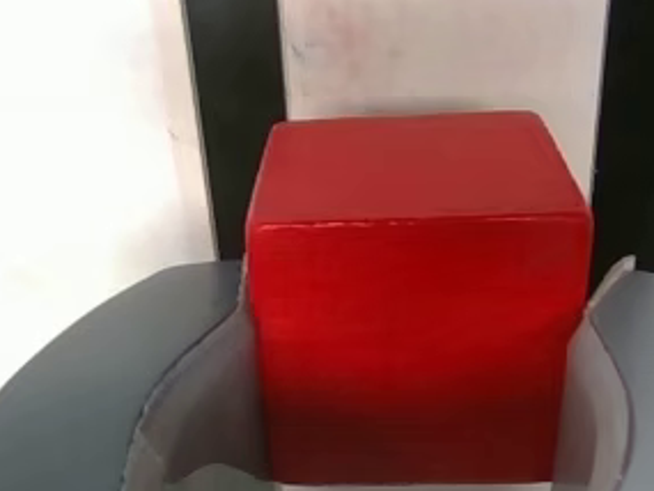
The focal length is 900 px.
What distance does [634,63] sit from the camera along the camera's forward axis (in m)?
0.184

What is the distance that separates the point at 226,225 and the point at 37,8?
5.6 centimetres

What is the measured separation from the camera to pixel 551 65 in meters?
0.183

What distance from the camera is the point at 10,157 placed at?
0.597 feet

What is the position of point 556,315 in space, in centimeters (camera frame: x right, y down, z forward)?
(2.7, 0.8, 10.7)

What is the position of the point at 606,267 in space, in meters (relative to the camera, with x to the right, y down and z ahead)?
(0.061, 0.005, 0.201)

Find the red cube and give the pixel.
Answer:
(414, 292)

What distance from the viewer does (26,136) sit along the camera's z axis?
0.181 meters

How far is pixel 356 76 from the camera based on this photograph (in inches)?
7.12

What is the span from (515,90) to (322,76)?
3.8cm

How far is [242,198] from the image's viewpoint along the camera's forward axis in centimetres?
18.9

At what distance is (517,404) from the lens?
111mm

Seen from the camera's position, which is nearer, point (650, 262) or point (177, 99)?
point (177, 99)

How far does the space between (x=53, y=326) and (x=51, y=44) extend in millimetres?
62

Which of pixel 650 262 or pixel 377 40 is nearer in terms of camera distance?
pixel 377 40

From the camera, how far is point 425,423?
4.45 inches
